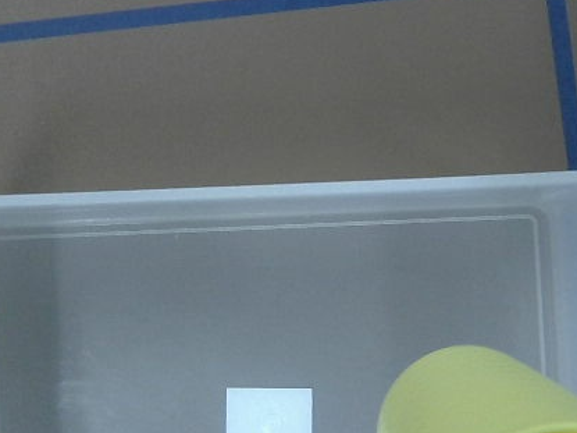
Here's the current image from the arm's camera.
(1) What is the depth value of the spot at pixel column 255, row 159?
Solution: Approx. 345mm
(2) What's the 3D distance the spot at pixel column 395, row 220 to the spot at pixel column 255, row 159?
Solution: Approx. 81mm
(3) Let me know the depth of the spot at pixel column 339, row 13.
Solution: Approx. 342mm
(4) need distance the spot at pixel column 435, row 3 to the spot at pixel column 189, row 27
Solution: Approx. 132mm
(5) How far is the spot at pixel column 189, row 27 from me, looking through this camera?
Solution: Approx. 351mm
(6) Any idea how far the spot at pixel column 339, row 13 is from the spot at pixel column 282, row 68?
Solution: Approx. 42mm
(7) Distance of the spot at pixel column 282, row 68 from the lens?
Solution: Approx. 345mm
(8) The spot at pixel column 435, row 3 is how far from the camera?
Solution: Approx. 337mm
